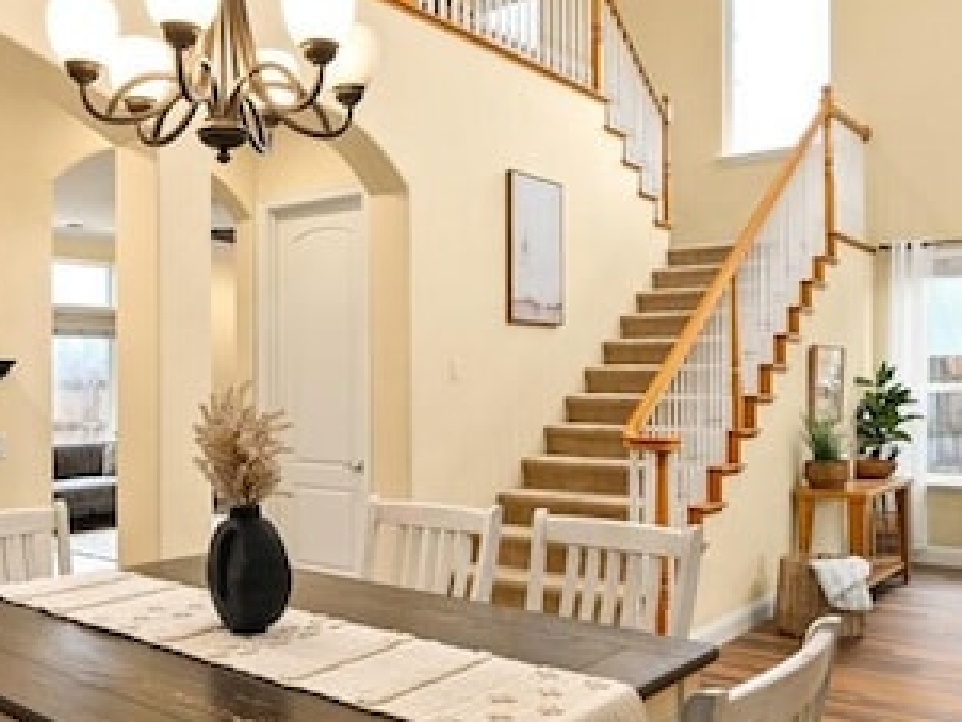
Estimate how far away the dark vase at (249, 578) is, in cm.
200.8
